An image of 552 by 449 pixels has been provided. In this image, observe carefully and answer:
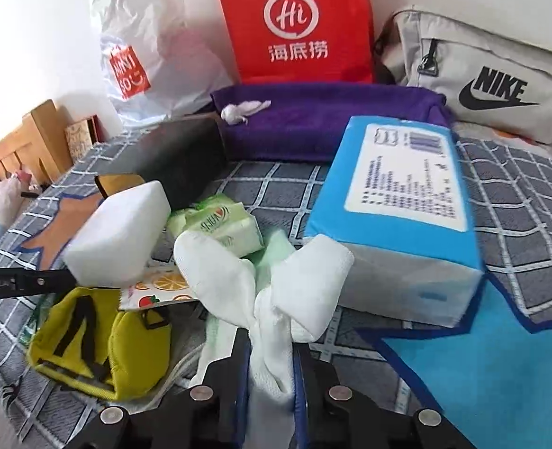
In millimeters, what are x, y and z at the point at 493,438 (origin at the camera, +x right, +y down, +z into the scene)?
(108, 98, 82)

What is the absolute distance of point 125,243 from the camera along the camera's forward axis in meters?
0.15

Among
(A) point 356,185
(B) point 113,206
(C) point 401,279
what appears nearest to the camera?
(C) point 401,279

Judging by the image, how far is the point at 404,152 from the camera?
0.584 feet

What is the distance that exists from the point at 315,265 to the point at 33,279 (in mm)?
201

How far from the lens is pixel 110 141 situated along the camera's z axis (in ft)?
1.62

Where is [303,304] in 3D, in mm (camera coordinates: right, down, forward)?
(10, 30, 107)

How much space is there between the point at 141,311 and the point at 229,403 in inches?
4.03

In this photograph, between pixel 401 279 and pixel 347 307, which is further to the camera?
pixel 347 307

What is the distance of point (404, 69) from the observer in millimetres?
388

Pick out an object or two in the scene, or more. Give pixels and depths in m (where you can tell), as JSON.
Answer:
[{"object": "yellow pouch", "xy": [94, 343], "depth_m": 0.144}, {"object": "green wipes pack", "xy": [217, 220], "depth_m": 0.173}, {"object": "Nike bag", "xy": [488, 67]}, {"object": "red bag", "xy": [298, 16], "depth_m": 0.368}, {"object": "blue tissue pack", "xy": [402, 205], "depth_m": 0.140}, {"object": "purple towel", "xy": [312, 114], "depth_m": 0.396}]

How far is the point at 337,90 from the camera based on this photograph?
41.8 cm

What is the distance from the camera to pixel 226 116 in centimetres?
39.9

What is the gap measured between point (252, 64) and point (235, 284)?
0.45m

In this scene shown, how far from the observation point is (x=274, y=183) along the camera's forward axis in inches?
10.83

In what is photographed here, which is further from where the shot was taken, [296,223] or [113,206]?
[296,223]

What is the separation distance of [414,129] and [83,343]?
281 millimetres

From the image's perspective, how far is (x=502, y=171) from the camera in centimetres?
24.8
